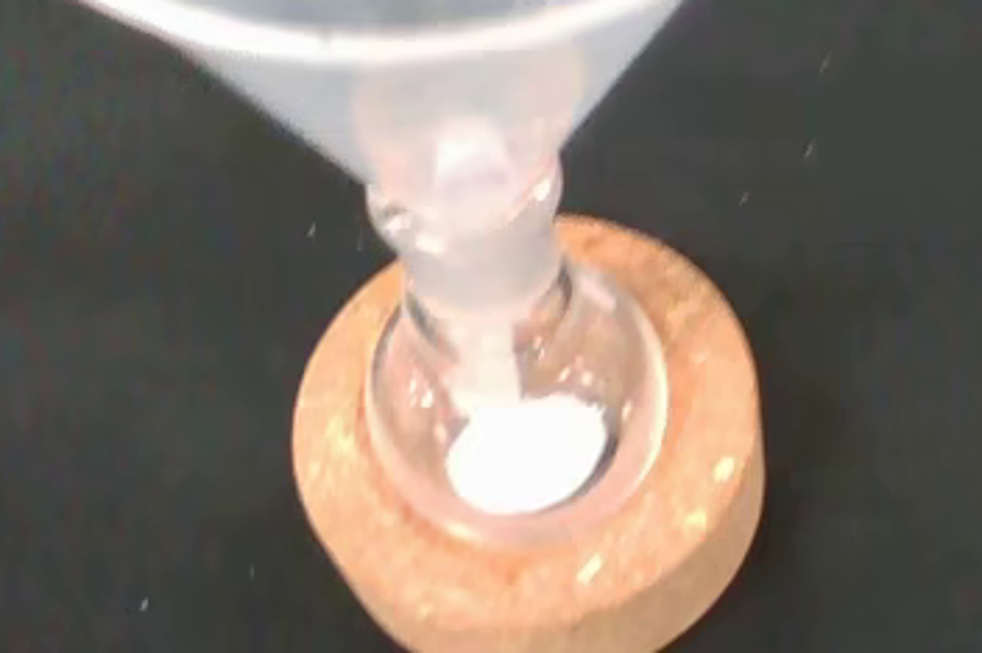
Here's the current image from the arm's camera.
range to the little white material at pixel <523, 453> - 27.2 centimetres
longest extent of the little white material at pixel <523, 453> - 2.6 centimetres
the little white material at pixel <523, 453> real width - 1.7 centimetres
